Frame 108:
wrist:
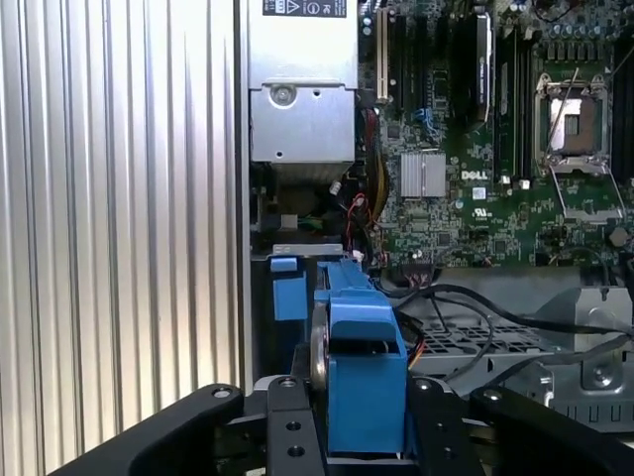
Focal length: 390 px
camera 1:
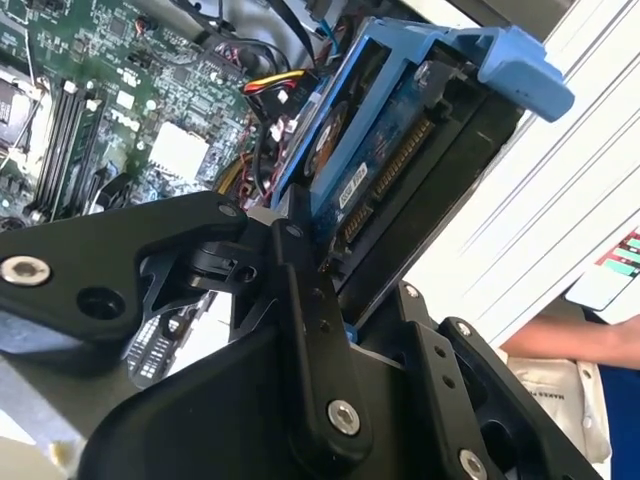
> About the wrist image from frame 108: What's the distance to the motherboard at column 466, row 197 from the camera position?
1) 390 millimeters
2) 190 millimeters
1)
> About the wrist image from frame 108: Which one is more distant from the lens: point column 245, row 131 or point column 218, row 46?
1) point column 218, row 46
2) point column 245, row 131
1)
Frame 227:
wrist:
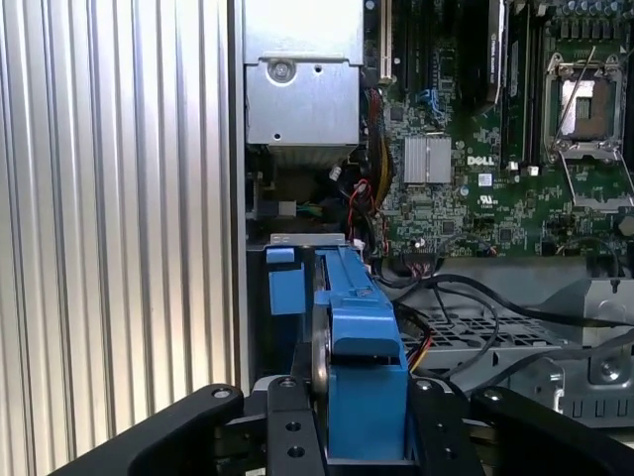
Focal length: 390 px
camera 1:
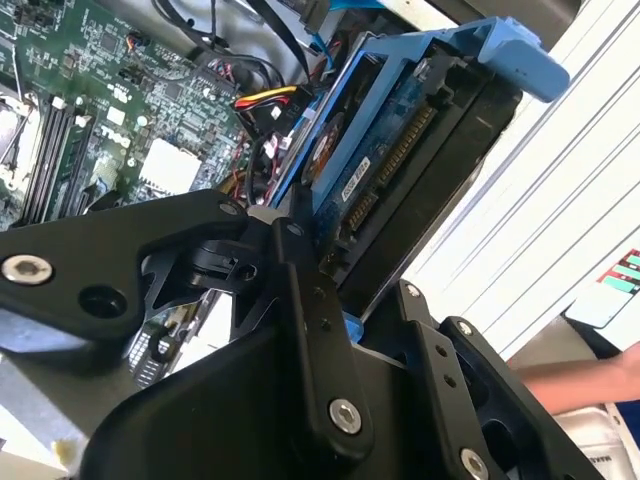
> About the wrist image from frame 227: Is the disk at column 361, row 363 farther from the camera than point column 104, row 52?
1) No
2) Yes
1)
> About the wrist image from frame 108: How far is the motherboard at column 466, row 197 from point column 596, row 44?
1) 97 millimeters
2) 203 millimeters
2)
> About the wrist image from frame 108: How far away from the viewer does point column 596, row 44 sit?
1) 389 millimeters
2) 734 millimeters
1)
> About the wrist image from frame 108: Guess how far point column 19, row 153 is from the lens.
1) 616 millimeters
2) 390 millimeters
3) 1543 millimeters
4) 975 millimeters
2)
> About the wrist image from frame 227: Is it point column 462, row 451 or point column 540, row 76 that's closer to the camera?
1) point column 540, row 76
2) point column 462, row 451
2)
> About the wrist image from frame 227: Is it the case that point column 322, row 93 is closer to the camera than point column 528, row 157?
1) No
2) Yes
2)
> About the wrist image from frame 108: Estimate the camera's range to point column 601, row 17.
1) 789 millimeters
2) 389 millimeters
2)
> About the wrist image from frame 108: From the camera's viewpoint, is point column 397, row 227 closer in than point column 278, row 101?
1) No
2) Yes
1)
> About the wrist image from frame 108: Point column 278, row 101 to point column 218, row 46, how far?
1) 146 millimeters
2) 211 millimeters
2)
